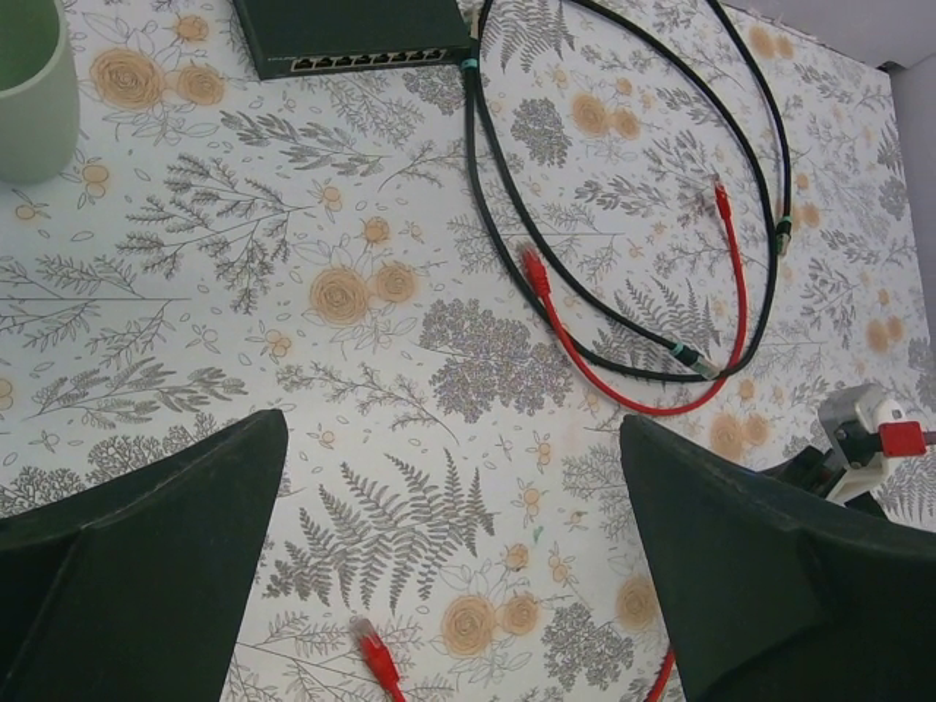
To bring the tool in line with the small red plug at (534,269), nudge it right.
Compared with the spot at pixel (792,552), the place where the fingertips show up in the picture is higher.
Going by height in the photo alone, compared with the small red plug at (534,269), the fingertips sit lower.
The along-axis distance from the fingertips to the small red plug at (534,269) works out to 25 cm.
